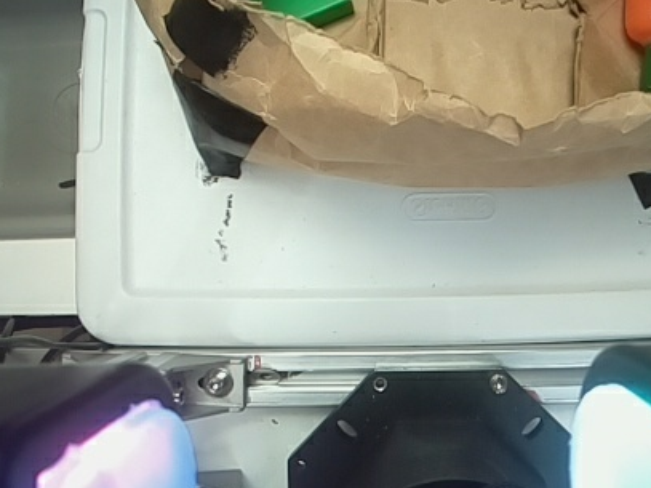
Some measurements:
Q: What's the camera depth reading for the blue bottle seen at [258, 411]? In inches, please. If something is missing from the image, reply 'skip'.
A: skip
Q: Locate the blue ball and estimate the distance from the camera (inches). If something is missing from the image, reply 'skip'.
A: skip
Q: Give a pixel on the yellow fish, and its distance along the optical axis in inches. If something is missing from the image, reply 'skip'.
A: skip
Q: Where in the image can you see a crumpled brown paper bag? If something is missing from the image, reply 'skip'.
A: [357, 88]
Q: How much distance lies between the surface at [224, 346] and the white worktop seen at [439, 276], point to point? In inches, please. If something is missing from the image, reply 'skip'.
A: approx 4.7 in
